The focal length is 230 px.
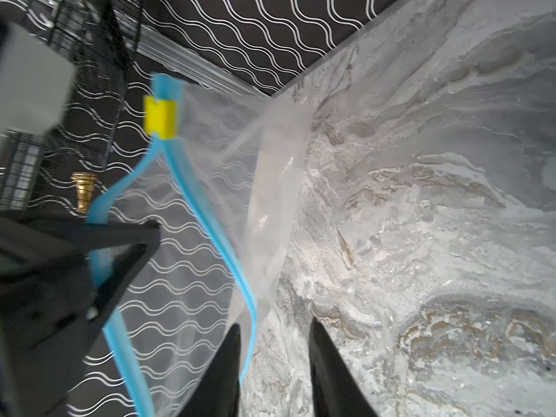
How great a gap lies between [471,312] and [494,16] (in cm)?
23.8

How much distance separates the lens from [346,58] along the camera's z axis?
1.171 ft

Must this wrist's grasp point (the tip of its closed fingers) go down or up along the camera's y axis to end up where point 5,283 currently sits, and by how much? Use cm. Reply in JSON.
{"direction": "up", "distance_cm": 2.7}

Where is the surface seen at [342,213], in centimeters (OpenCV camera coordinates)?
(8.3, 0.6, 30.4)

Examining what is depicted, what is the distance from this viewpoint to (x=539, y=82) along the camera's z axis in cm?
17.3

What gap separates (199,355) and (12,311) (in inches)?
22.56

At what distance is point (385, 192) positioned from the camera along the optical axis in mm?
259

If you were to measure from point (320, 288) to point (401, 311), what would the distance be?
0.354 feet

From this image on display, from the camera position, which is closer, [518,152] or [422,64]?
[518,152]

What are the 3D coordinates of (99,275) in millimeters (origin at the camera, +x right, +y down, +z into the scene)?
(-107, 37, 139)

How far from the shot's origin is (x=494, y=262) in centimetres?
17.6

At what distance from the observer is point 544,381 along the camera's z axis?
14.8cm

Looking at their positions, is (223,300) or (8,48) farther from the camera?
(223,300)

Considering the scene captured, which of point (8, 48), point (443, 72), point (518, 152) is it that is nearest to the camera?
point (8, 48)

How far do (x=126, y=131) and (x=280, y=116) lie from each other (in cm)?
31.4

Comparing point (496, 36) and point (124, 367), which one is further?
point (496, 36)

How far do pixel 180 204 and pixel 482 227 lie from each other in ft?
1.665

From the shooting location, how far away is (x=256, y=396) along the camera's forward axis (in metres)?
0.378

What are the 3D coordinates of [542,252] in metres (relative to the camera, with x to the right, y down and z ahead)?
(0.175, 0.027, 0.157)

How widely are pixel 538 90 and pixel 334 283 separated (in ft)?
0.790

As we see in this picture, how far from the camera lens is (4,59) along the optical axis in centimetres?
7.6

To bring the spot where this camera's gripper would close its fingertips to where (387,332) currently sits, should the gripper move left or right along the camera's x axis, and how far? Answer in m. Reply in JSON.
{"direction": "right", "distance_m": 0.108}

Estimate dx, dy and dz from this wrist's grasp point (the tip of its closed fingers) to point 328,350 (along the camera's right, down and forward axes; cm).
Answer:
(1.8, -0.5, -1.9)

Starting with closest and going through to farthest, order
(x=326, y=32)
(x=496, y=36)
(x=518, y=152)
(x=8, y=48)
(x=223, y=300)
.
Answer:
(x=8, y=48)
(x=518, y=152)
(x=496, y=36)
(x=326, y=32)
(x=223, y=300)

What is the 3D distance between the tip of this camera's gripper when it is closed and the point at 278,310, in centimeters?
29.7

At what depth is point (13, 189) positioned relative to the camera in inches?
14.08

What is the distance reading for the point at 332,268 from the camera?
0.988 ft
